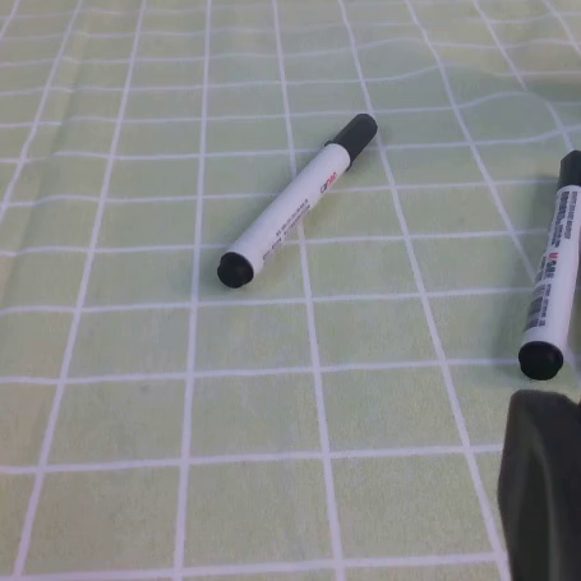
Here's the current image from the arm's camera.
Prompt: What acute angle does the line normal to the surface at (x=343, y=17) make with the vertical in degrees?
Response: 0 degrees

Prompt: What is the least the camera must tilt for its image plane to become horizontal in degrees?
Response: 48 degrees

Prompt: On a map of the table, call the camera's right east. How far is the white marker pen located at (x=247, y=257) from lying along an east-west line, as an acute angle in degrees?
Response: 61 degrees

